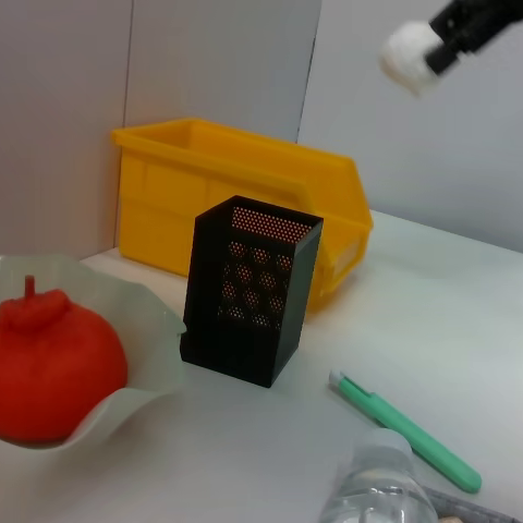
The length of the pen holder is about 13 cm.
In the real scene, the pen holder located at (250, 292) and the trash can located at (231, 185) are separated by 14 cm, point to point.
